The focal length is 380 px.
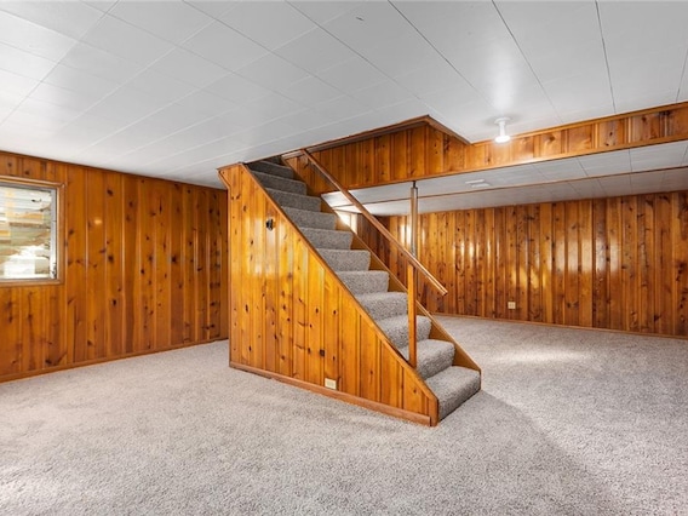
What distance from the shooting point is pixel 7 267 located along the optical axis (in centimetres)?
359

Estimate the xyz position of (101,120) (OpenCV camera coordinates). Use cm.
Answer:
(-183, -104, 276)

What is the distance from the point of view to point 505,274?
7110mm

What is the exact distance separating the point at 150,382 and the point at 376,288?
2330mm

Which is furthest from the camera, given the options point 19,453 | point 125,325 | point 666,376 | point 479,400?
point 125,325

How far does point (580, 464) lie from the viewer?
2.12 meters

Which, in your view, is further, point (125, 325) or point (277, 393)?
point (125, 325)

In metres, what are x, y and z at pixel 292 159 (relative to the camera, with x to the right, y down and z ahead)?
(-0.66, -1.25, 4.75)

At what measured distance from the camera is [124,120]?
9.09ft

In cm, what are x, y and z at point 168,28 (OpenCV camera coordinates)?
(-80, -104, 168)

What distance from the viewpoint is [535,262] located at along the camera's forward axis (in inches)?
268

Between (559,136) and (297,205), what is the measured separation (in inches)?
99.0

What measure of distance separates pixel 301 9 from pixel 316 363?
2.59 m

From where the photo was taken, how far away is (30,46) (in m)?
1.78

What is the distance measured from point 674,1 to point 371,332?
2365mm

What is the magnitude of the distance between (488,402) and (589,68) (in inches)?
92.8

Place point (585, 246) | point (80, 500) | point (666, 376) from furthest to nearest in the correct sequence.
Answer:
point (585, 246)
point (666, 376)
point (80, 500)

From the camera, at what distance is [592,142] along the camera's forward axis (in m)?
2.95

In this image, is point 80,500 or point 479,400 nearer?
point 80,500

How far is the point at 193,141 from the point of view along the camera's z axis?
10.7ft

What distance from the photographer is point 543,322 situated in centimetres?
668

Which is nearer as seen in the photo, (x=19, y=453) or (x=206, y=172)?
(x=19, y=453)

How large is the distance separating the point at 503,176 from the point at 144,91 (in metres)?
3.44
